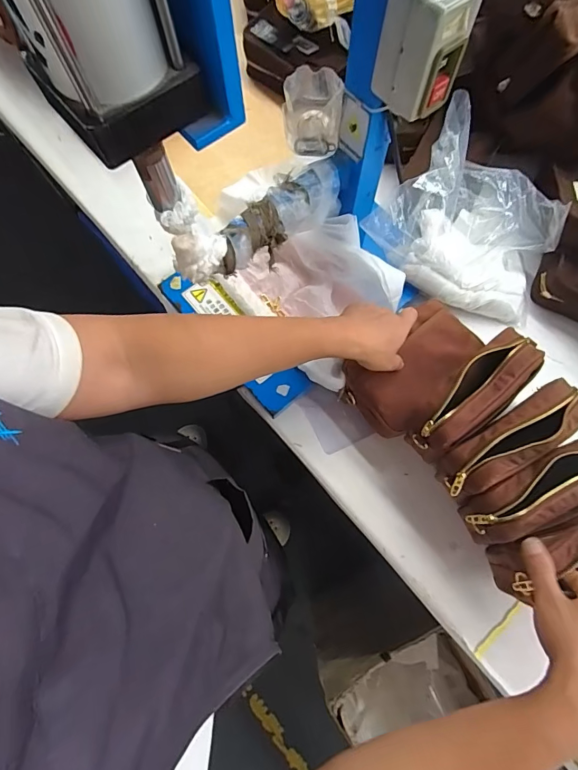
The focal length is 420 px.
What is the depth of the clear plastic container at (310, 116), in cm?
43.9
